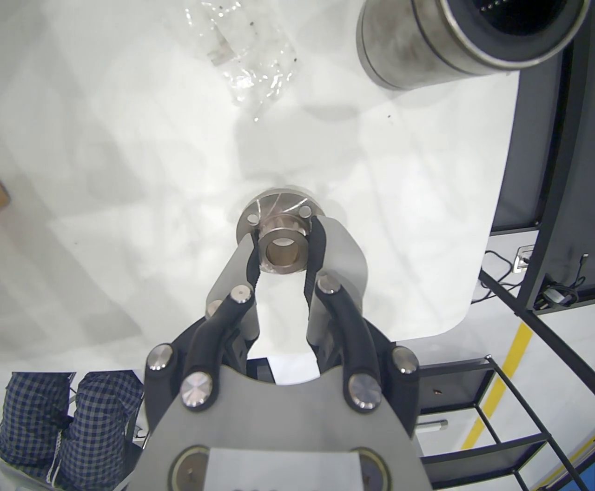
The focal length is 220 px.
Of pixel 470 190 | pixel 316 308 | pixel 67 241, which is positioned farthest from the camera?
pixel 67 241

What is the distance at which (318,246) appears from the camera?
0.109 m

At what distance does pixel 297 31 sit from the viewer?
0.104 metres

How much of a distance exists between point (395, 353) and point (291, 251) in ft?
0.261

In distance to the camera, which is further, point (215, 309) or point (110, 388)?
point (110, 388)

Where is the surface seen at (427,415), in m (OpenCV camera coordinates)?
(0.842, 1.071, 1.218)

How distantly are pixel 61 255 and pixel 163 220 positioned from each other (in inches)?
3.95

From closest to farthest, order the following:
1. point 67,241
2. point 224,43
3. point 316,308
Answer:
point 316,308 → point 224,43 → point 67,241

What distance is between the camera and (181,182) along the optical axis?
0.467 feet

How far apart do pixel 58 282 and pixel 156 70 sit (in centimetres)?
19.7

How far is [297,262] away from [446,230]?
11.3 centimetres

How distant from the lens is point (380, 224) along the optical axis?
0.152 meters

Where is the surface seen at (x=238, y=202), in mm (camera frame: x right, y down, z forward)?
(-33, -22, 148)

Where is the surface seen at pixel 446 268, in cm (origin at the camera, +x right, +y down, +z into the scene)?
(12.6, 2.6, 16.8)

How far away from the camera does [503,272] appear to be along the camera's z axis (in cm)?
85.8

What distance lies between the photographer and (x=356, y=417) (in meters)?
0.052

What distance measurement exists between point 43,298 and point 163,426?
0.807 feet

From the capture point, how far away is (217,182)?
0.142 meters

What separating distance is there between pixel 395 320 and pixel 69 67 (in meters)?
0.291

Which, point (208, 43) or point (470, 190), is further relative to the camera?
point (470, 190)

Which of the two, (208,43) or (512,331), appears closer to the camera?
(208,43)

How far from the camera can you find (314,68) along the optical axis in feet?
0.366

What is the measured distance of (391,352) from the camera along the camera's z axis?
2.79 inches
